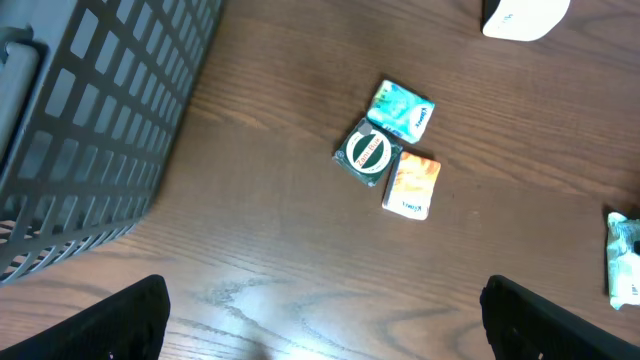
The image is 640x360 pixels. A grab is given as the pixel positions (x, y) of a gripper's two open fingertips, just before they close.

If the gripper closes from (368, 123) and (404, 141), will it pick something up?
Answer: No

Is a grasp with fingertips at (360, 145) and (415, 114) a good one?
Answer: No

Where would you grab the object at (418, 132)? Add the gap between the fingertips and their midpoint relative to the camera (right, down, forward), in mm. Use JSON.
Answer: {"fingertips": [[357, 115], [415, 148]], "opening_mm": 87, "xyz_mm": [83, -62, 423]}

